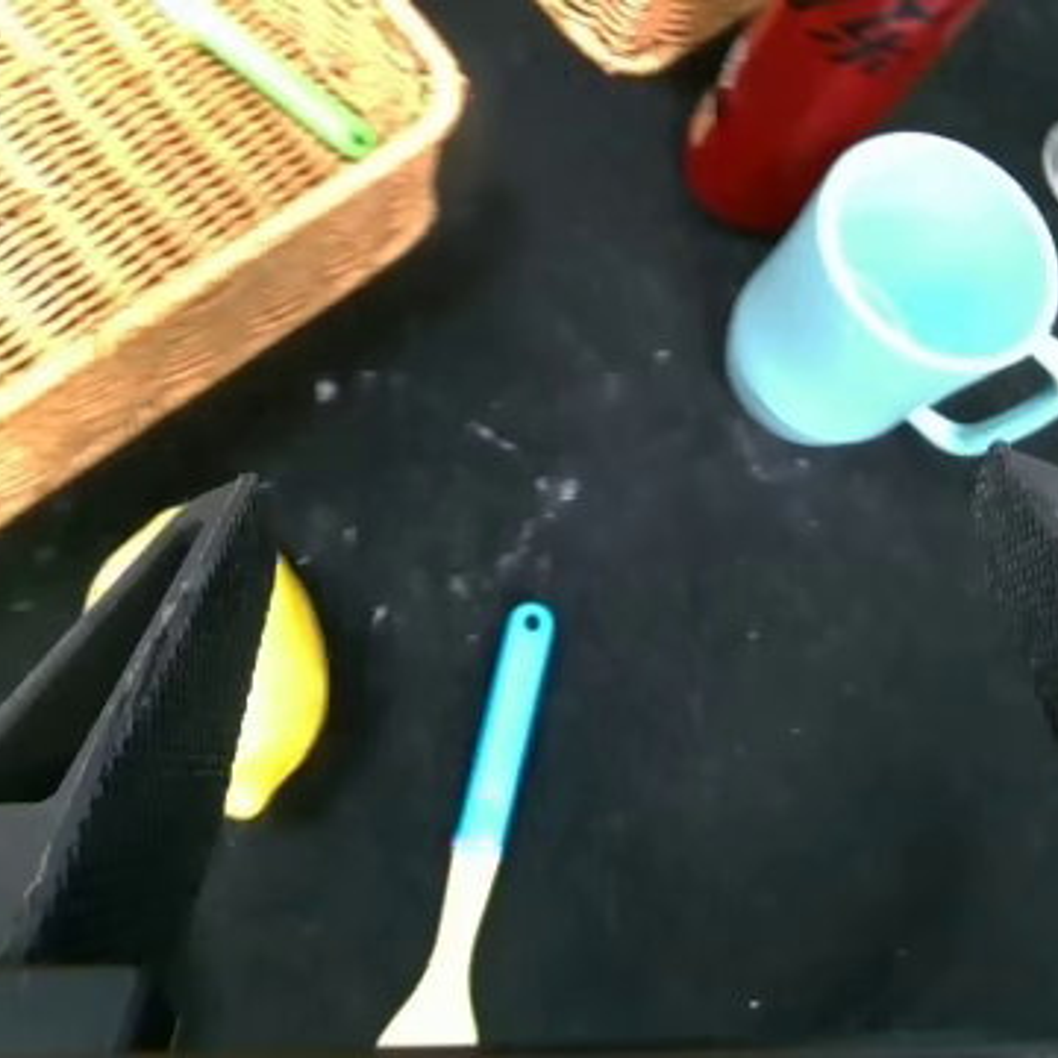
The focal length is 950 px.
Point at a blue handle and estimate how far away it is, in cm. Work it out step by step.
Location: (527, 627)
Endpoints: (477, 850), (536, 605)
Apparent size = √((536 - 477)² + (850 - 605)²) = 252 px
Actual size ≈ 7.8 cm
Depth = focal length · actual size / apparent size = 950 · 7.8 / 252 = 29.4 cm
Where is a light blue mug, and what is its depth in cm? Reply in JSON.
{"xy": [853, 339], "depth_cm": 28.4}
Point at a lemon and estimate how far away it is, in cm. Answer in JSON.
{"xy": [286, 703], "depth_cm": 25.6}
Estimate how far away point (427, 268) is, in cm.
34.9
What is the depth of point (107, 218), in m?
0.319
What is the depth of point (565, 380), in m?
0.350
